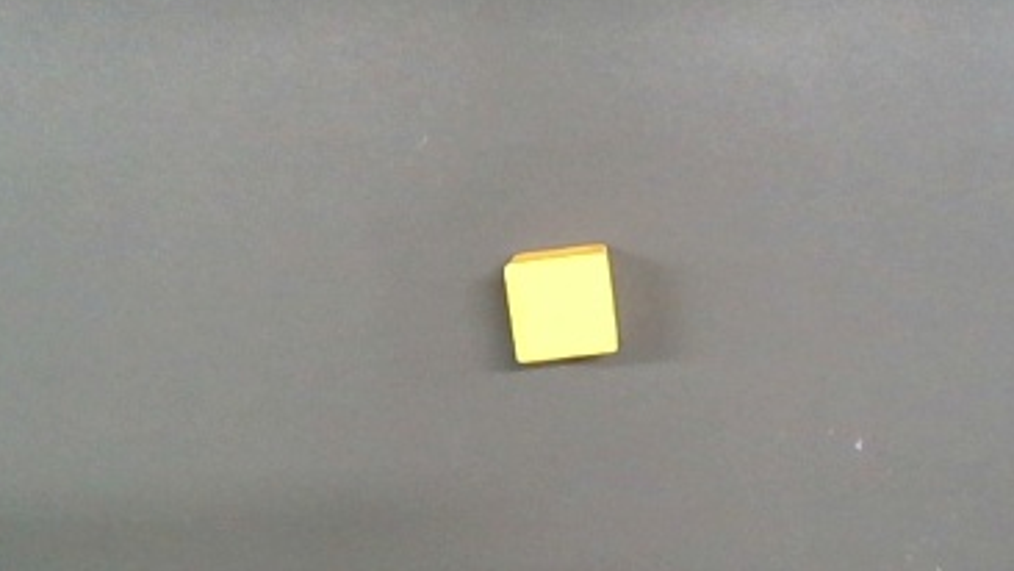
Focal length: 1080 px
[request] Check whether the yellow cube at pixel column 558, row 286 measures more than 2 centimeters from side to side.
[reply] Yes
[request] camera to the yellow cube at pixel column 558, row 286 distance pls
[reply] Roughly 52.3 centimeters
